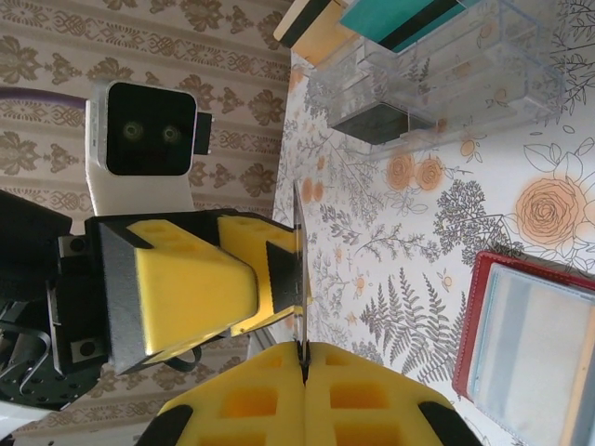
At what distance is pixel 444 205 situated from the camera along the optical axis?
0.947 ft

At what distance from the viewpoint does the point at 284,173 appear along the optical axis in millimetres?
638

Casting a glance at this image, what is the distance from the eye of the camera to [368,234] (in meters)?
0.387

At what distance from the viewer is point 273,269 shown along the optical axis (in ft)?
0.465

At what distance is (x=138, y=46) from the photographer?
1.983ft

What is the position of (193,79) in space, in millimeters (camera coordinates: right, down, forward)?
(-191, -257, 647)

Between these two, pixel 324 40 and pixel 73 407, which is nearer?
pixel 324 40

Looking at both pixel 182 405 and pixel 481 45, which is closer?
pixel 182 405

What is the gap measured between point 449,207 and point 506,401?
0.137 metres

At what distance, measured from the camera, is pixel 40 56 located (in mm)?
559

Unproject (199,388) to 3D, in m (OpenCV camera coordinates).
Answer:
(-0.019, 0.031, 0.068)

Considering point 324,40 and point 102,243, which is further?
point 324,40

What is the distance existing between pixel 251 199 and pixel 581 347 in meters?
0.612

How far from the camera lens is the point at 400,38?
25.9cm

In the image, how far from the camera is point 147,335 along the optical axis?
4.44 inches

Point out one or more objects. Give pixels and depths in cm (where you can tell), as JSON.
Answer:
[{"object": "tan card", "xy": [311, 23], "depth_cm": 30.0}, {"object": "clear tray", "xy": [446, 79]}, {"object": "teal card", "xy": [410, 19], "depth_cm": 23.8}]

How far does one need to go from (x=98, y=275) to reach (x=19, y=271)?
0.070m

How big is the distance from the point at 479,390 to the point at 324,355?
209 millimetres
